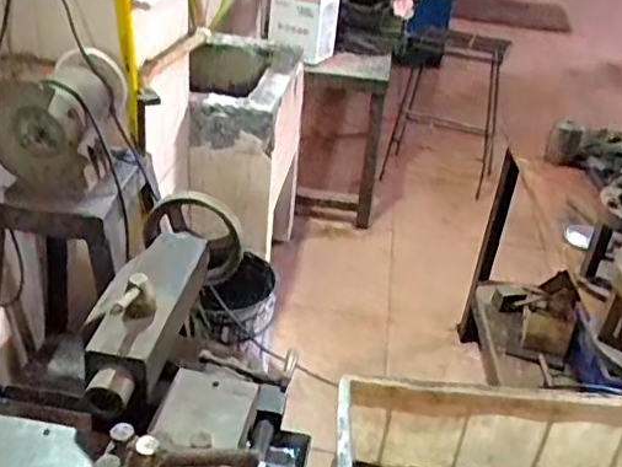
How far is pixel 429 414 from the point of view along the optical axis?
94.6cm

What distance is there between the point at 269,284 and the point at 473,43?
1.280 metres

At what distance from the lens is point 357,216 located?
9.767 ft

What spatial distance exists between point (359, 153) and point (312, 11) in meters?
0.711

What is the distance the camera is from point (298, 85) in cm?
219.0

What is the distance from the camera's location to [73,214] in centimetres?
111.1

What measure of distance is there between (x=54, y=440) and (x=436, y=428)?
0.572 meters

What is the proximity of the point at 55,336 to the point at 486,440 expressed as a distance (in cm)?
110.9

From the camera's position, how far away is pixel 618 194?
119.3 cm

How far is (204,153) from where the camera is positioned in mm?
1858

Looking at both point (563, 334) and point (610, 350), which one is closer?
point (610, 350)

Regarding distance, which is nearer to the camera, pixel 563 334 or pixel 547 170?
pixel 547 170

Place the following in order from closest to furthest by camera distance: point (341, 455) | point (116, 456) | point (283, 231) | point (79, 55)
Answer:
point (116, 456) < point (341, 455) < point (79, 55) < point (283, 231)

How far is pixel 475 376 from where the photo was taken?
7.191ft

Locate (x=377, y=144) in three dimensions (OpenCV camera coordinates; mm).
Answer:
(280, -373, 2901)

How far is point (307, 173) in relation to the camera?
8.947 feet

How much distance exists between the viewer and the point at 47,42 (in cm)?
137.6

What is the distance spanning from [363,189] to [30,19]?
179.0 centimetres

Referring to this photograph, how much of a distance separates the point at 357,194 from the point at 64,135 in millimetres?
1950

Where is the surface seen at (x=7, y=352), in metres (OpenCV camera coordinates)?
(-0.729, 0.285, 1.641)

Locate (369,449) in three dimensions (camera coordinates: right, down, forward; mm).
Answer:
(84, 312, 991)

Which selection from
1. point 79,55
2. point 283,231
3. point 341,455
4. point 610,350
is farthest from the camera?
point 283,231

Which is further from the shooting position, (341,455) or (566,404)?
(566,404)
